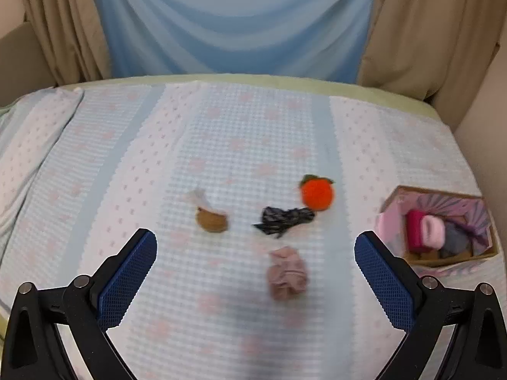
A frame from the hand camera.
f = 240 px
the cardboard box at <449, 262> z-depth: 0.347 m.
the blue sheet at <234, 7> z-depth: 0.755 m.
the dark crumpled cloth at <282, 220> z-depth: 0.469 m.
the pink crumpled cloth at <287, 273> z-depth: 0.395 m.
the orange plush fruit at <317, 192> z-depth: 0.485 m.
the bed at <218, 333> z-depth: 0.338 m.
